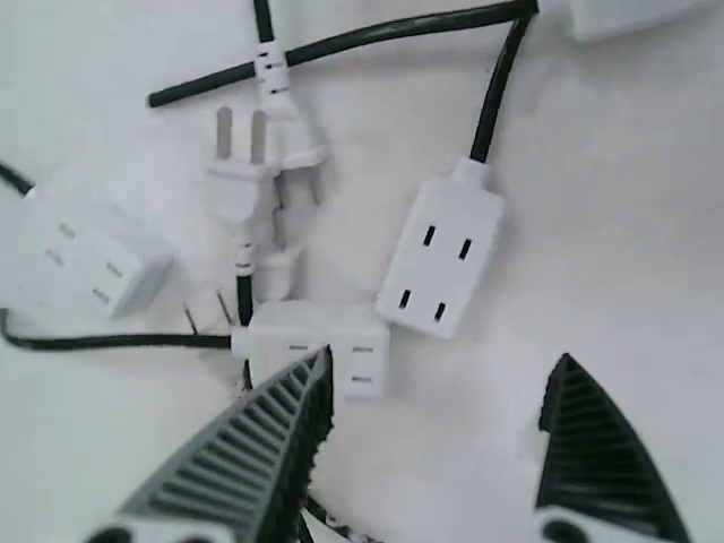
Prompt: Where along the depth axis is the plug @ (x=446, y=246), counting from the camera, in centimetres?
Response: Its depth is about 17.6 centimetres.

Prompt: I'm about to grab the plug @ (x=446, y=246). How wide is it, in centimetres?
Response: Roughly 3.1 centimetres.

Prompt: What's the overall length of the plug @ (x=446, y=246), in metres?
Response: Roughly 0.063 metres.

